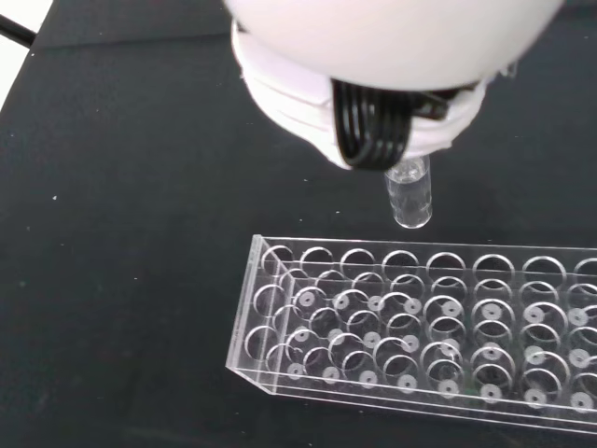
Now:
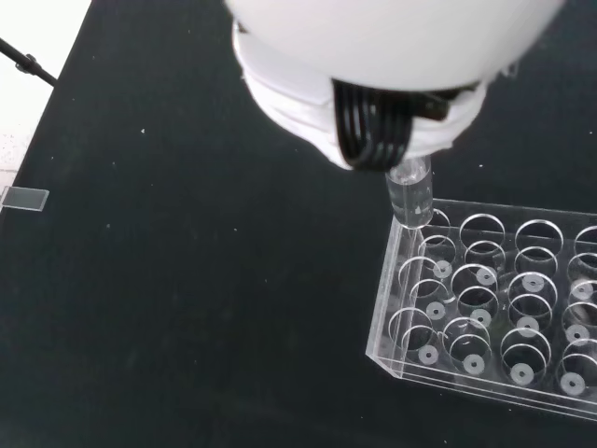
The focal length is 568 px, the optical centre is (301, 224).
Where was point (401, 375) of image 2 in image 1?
[274, 390]
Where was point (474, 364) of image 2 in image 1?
[331, 375]
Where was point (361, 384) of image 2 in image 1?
[242, 403]
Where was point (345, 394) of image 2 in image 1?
[228, 413]
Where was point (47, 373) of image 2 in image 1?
out of view
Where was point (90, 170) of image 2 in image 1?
[5, 234]
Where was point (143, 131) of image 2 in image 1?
[54, 197]
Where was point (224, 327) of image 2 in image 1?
[124, 365]
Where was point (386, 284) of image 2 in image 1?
[244, 307]
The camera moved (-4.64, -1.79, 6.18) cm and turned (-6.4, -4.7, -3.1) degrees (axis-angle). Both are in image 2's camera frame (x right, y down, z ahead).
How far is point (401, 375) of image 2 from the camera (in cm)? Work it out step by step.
Match in image 1: (274, 390)
Lens distortion: small
With the camera's turn undone = (274, 390) rotated by (6.4, 4.7, 3.1) degrees = (314, 322)
Parallax in x = 314 - 401 = -87 px
Pixels from centre = 314 - 301 = 13 px
Depth = (focal length * move right - pixels from centre * move ahead) / parallax = (568 * (-4.64) - 13 * 6.18) / (-87) = (-2635.52 - 80.34) / (-87) = -2715.86 / (-87) = 31.2 cm
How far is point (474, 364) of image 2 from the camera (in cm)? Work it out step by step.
Match in image 1: (331, 375)
Lens distortion: small
With the camera's turn undone = (331, 375) rotated by (6.4, 4.7, 3.1) degrees = (370, 312)
Parallax in x = 370 - 474 = -104 px
Pixels from centre = 370 - 301 = 69 px
Depth = (focal length * move right - pixels from centre * move ahead) / parallax = (568 * (-4.64) - 69 * 6.18) / (-104) = (-2635.52 - 426.42) / (-104) = -3061.94 / (-104) = 29.4 cm
